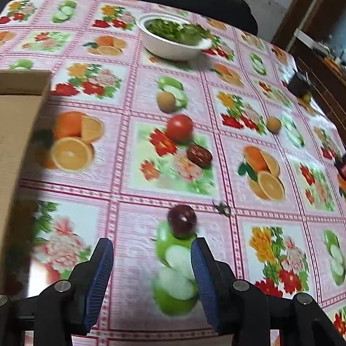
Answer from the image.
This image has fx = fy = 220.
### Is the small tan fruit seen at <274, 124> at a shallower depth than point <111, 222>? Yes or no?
no

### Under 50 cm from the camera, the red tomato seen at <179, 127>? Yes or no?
yes

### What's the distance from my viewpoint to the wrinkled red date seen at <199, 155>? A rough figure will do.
24 cm

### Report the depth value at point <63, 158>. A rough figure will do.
20 cm

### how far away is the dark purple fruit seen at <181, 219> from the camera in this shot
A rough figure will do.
18 cm

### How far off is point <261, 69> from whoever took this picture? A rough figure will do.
51 cm

